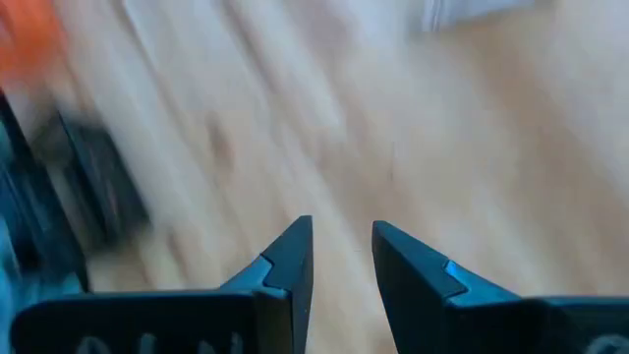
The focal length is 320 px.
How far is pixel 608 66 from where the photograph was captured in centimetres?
18.3

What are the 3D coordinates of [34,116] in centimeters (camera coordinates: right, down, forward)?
(-35.2, -7.5, 38.9)

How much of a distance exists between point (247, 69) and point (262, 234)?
14.3cm

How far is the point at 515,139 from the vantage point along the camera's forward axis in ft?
0.66

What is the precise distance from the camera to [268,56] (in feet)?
0.87

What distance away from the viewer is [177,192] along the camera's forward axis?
0.31 m

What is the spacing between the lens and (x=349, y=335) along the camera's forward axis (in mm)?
255

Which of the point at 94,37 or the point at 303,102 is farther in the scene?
the point at 94,37

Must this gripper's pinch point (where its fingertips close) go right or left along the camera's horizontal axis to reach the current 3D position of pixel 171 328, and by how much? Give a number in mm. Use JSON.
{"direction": "left", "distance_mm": 28}

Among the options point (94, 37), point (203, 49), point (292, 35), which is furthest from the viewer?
point (94, 37)

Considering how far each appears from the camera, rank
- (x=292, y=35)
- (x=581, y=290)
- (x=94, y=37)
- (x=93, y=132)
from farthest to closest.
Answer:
(x=94, y=37) → (x=93, y=132) → (x=292, y=35) → (x=581, y=290)

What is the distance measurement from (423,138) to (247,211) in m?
0.16

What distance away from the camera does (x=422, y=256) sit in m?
0.08

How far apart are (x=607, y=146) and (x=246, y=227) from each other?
26.3 cm

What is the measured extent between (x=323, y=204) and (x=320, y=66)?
10.8cm

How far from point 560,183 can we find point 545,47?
8.4 centimetres

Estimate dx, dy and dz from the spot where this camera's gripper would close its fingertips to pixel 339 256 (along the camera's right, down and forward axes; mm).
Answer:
(5, 44, 144)

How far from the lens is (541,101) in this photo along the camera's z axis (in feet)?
0.64

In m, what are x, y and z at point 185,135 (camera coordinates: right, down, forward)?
(-0.129, -0.040, 0.303)

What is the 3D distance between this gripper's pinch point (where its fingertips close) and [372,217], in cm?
13.6

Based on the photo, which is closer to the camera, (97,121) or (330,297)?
(330,297)

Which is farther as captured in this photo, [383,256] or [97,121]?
[97,121]

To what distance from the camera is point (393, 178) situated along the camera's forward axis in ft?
0.77

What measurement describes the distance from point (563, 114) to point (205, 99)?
0.898 ft

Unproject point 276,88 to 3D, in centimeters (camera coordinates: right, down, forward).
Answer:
(-3.6, -7.4, 26.3)

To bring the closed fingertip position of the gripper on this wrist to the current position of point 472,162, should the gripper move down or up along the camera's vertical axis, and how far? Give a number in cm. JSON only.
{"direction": "up", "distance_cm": 2.8}

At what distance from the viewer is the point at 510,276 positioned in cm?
20.9
